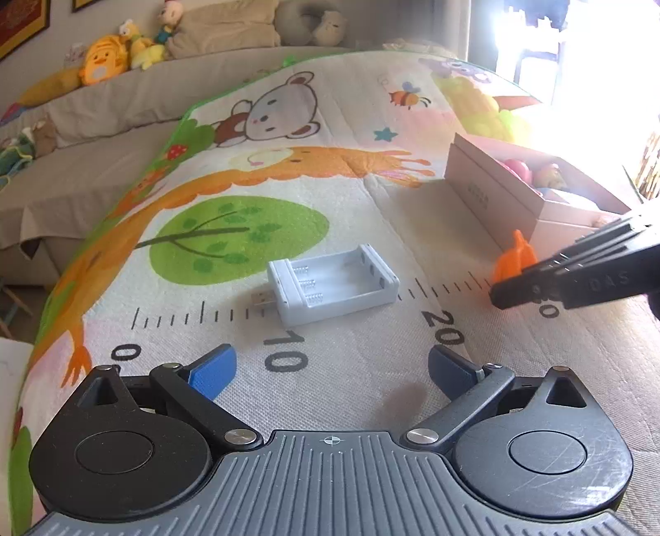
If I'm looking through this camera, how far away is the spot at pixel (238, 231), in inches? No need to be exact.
About 10 in

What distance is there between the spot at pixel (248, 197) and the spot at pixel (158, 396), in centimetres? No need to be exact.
About 26 cm

